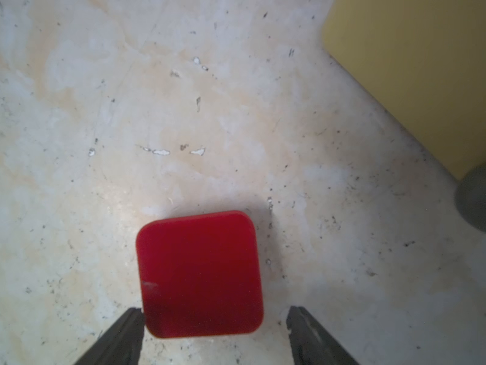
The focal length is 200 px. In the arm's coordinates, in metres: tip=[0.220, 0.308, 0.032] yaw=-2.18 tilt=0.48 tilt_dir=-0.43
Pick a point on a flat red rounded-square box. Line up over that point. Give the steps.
Flat red rounded-square box: pixel (199, 275)
Where the gripper would land: (217, 309)
Gap right in the image ≈ -0.008 m
Gap up in the image ≈ 0.016 m
Image right, in the arm's axes = (cos(yaw), sin(yaw)) = (cos(-2.18), sin(-2.18)) = (-0.572, -0.820)
Image up, in the arm's axes = (-sin(yaw), cos(yaw)) = (0.820, -0.572)
Move = gap right × image right + gap up × image up = -0.008 × (-0.572, -0.820) + 0.016 × (0.820, -0.572) = (0.018, -0.003) m
Goal = tip + move = (0.220, 0.308) + (0.018, -0.003) = (0.238, 0.305) m
Distance to move = √(0.018² + (-0.003)²) = 0.018 m
Lined up already (within 0.02 m)? 0.018 < 0.02, so yes
